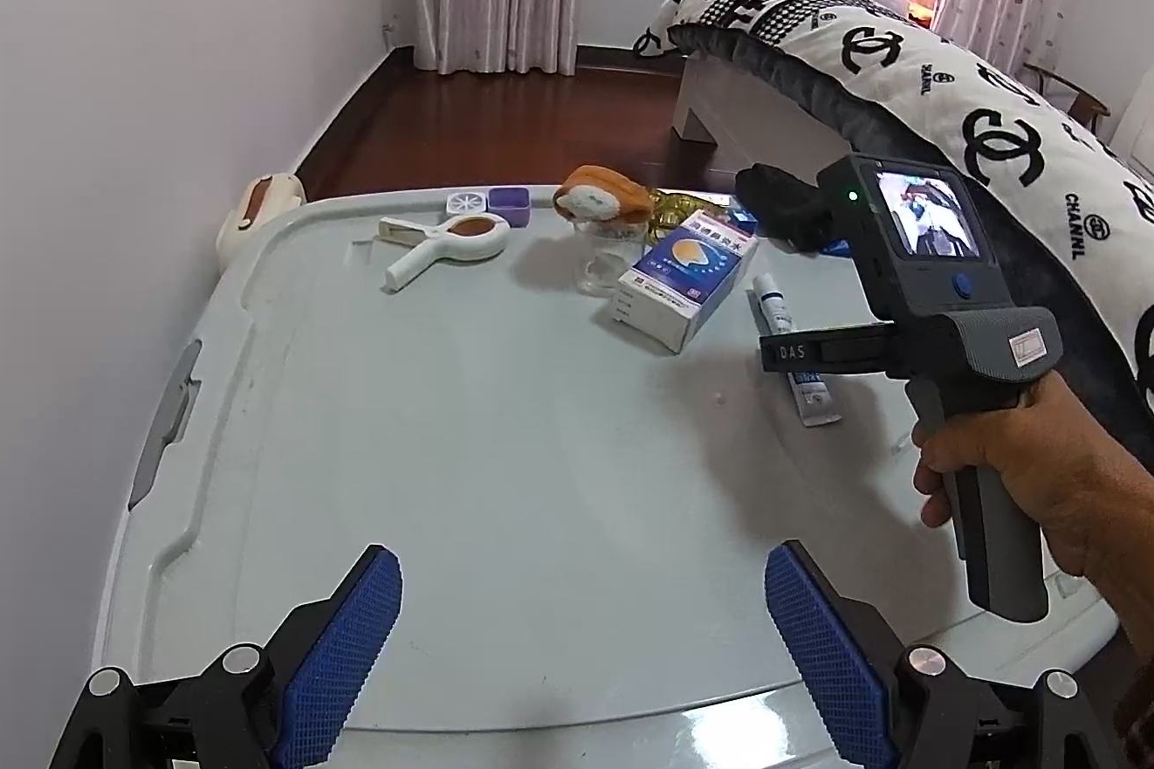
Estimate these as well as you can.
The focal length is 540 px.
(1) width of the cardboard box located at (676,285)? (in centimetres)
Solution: 5.5cm
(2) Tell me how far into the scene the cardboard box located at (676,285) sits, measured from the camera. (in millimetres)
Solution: 315mm
